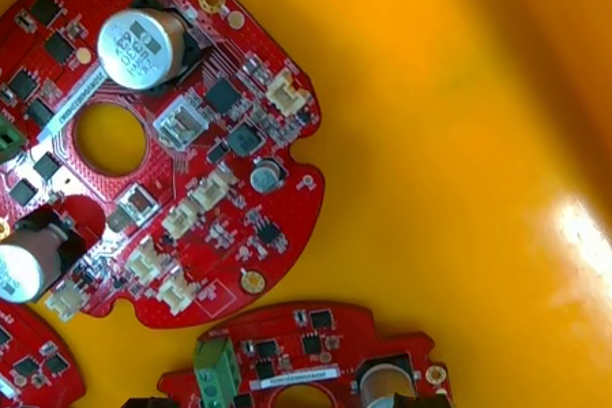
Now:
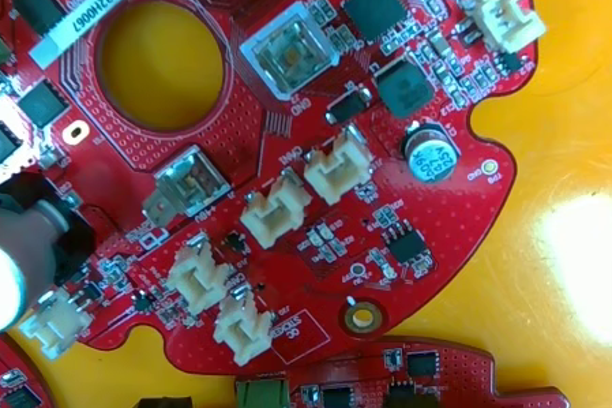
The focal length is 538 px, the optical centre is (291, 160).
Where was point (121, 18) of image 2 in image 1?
[87, 112]
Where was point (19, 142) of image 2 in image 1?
[36, 190]
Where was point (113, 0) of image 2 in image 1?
[79, 104]
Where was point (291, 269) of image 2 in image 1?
[203, 254]
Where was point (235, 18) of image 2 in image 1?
[147, 108]
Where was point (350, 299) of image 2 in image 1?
[243, 270]
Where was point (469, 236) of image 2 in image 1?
[305, 223]
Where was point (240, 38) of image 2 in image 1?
[152, 119]
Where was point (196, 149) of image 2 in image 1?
[137, 184]
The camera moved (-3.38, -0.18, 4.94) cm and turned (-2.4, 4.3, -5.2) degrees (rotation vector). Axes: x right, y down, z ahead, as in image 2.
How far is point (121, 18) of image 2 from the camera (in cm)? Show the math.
In image 1: (87, 112)
Lens distortion: small
Without the rotation = (87, 112) rotated by (2.4, -4.3, 5.2) degrees = (45, 66)
Parallax in x = 45 − 121 = -76 px
Pixels from centre = 45 − 291 = -246 px
Depth = (focal length × move right − pixels from centre × move ahead) ÷ parallax = (538 × (-3.38) − (-246) × 4.94) ÷ (-76) = (-1818.44 − (-1215.24)) ÷ (-76) = -603.2 ÷ (-76) = 7.9 cm
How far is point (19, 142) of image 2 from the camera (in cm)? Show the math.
In image 1: (36, 190)
Lens distortion: small
Without the rotation = (36, 190) rotated by (2.4, -4.3, 5.2) degrees = (-16, 142)
Parallax in x = -16 − 19 = -35 px
Pixels from centre = -16 − 291 = -307 px
Depth = (focal length × move right − pixels from centre × move ahead) ÷ parallax = (538 × (-3.38) − (-307) × 4.94) ÷ (-35) = (-1818.44 − (-1516.58)) ÷ (-35) = -301.86 ÷ (-35) = 8.6 cm
